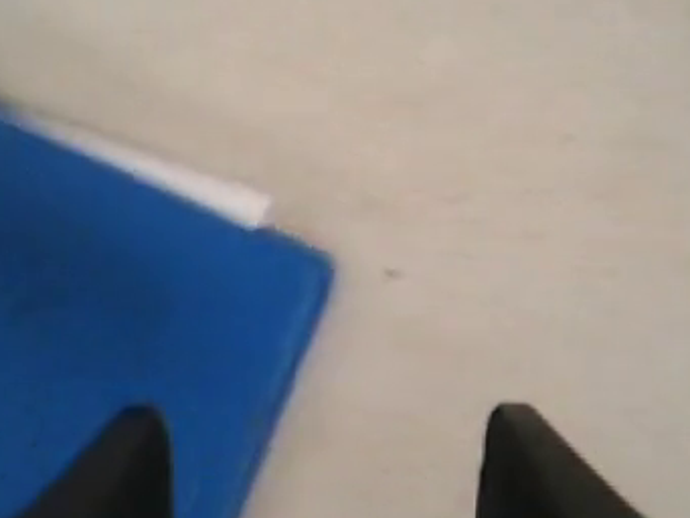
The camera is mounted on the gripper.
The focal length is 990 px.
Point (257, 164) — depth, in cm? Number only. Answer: 17.6
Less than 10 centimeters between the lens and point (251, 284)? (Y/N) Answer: N
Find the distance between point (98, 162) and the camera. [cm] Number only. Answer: 18.0
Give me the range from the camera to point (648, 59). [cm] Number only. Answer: 15.7
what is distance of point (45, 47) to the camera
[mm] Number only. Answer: 186
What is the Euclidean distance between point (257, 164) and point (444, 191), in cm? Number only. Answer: 3.4
